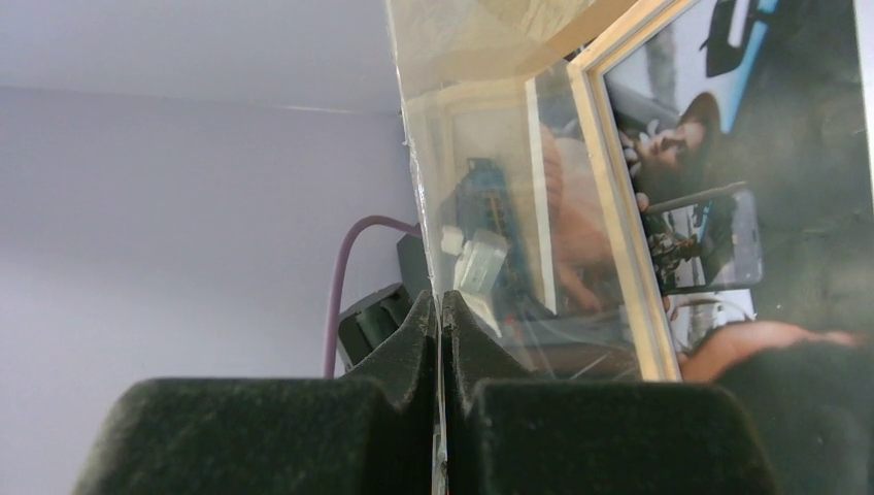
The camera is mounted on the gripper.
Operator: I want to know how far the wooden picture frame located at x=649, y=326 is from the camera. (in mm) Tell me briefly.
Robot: Somewhere near 350 mm.
